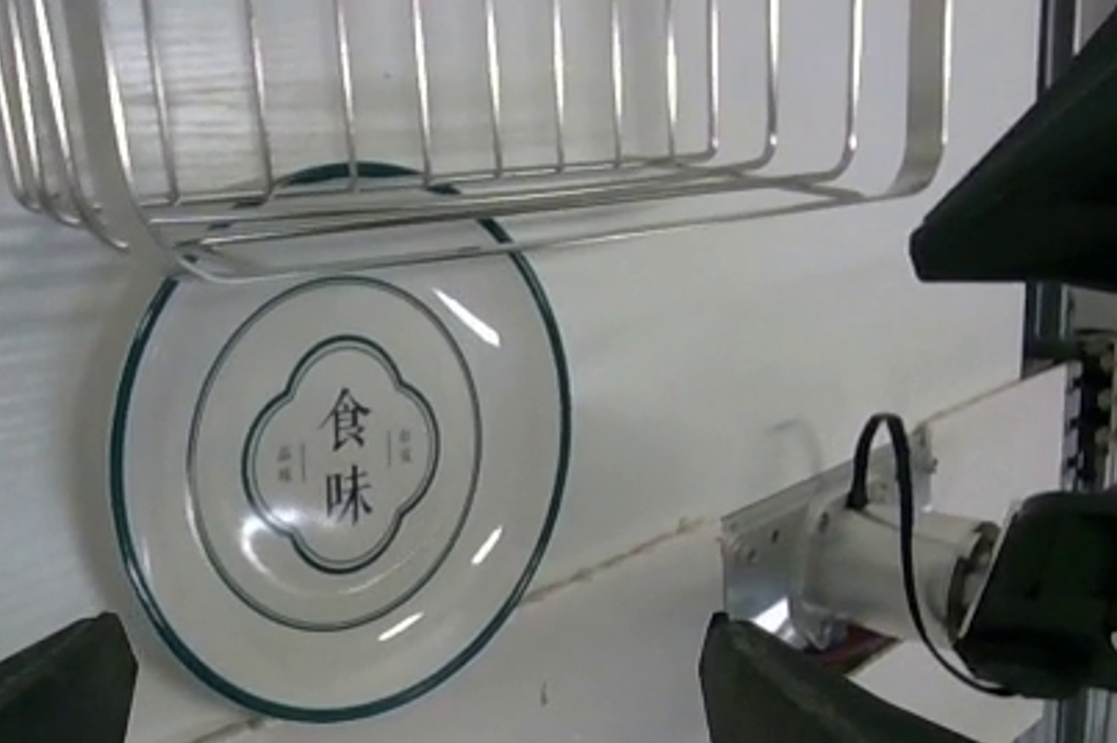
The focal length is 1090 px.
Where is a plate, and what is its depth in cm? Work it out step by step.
Location: (342, 444)
Endpoints: (326, 279), (363, 712)
Apparent size = √((363 - 326)² + (712 - 279)²) = 435 px
True size ≈ 14.5 cm
Distance = focal length · true size / apparent size = 1090 · 14.5 / 435 = 36.3 cm
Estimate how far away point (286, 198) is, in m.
0.33
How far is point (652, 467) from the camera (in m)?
0.47
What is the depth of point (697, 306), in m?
0.47
